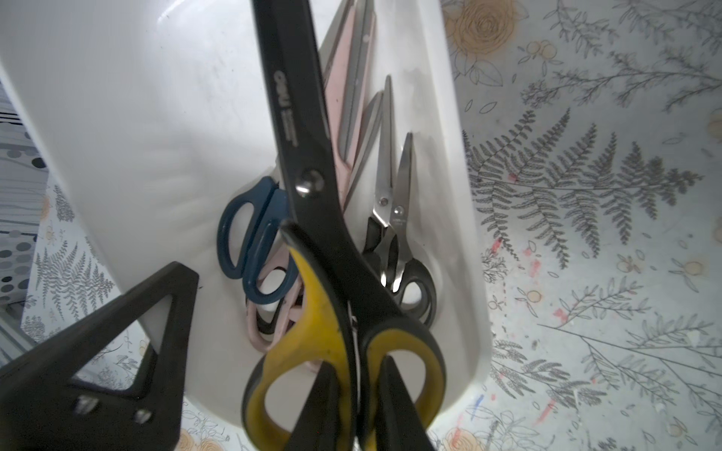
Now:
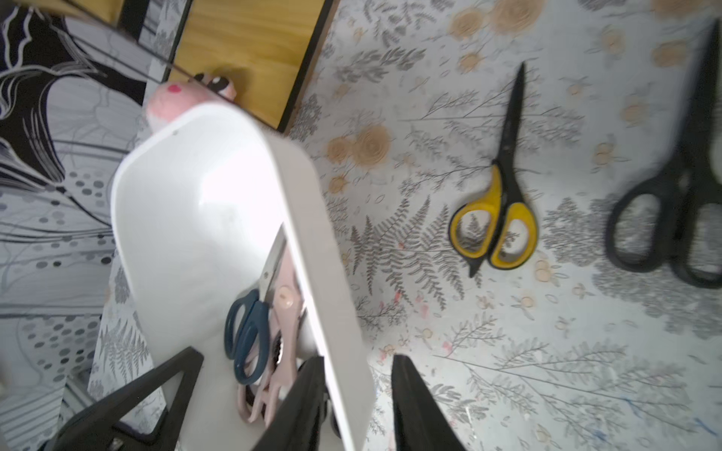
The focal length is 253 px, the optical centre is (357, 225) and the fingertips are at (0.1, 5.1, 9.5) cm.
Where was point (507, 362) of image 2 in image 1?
[645, 341]
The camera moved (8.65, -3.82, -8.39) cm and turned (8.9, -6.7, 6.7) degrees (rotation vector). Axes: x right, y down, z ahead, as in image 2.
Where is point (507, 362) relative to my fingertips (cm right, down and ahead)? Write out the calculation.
Same point in image 1: (645, 341)
Lens distortion: small
Without the rotation = (645, 341) rotated by (-8.9, 6.7, -6.7) degrees = (775, 371)
Shift in x = 775 - 507 = 268 px
Pixels from centre = 775 - 357 = 418 px
Depth = (focal length * move right - pixels from centre * move ahead) / shift = (253 * 8.65 - 418 * (-8.39)) / 268 = (2188.45 - (-3507.02)) / 268 = 5695.47 / 268 = 21.3 cm
Right of the camera ~ 12.6 cm
Down from the camera ~ 10.8 cm
Offset = (right, down, depth) - fingertips = (12.6, 10.8, 21.3) - (0.1, 5.1, 9.5) = (12.5, 5.7, 11.8) cm
Between the fingers? no
